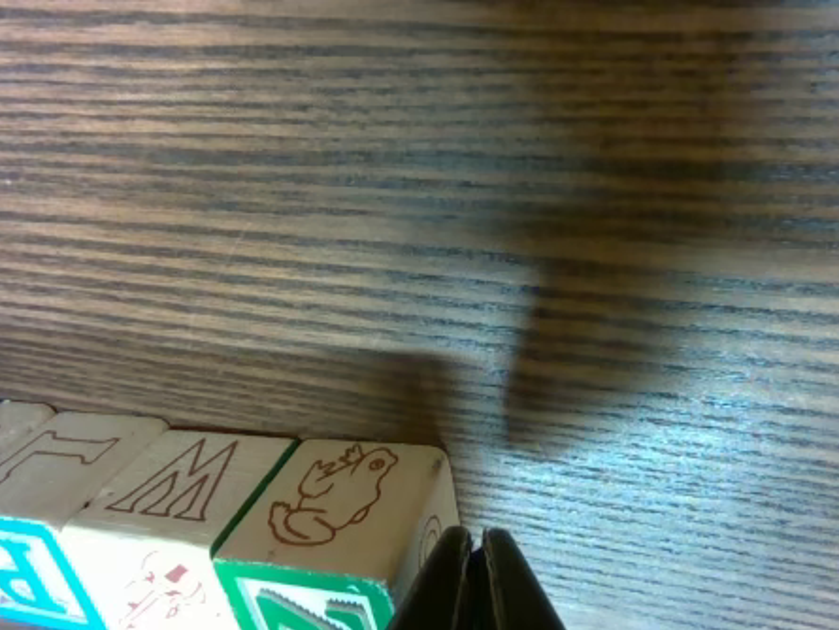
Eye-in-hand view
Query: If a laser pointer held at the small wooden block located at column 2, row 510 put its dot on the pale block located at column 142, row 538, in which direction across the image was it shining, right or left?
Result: right
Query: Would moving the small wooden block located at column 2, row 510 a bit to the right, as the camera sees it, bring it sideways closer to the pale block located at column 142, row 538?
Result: yes
